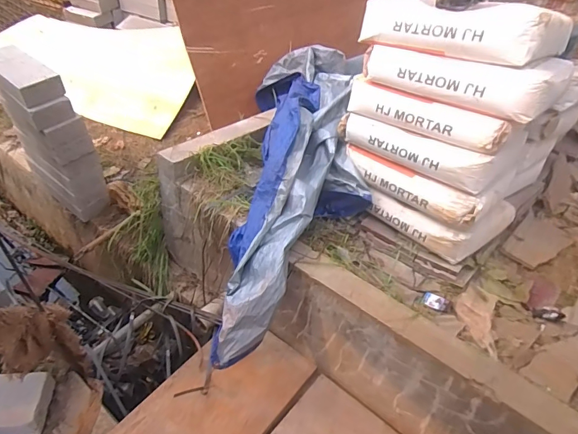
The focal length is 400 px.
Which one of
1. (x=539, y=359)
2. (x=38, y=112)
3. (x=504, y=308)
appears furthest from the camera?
(x=38, y=112)

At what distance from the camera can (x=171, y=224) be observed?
194.1 centimetres

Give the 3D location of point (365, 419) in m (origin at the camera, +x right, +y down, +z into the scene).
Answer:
(0.266, 0.724, 1.450)

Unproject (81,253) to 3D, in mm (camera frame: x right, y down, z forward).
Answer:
(-1068, 188, 1939)

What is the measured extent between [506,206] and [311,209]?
694 millimetres

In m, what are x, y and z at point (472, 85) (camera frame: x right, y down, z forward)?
(0.508, -0.369, 1.231)

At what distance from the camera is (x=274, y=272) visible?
1.337m

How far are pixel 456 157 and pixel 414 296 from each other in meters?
0.463

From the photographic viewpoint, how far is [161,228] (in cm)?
195.2

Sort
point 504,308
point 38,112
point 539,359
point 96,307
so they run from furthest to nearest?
point 96,307 → point 38,112 → point 504,308 → point 539,359

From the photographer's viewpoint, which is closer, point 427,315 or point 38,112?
point 427,315

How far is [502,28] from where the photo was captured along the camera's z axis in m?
1.133

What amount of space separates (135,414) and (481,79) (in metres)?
1.504

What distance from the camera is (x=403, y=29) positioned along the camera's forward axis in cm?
128.4

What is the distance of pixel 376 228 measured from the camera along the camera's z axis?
65.14 inches

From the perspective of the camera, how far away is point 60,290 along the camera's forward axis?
2462 mm

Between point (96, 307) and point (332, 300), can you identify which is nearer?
point (332, 300)

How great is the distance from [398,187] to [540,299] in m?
0.595

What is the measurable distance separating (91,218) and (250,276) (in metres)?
1.251

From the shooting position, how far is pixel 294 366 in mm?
1579

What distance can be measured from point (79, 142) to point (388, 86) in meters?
1.462

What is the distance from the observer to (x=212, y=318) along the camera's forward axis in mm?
1711

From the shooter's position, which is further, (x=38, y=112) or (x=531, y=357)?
(x=38, y=112)
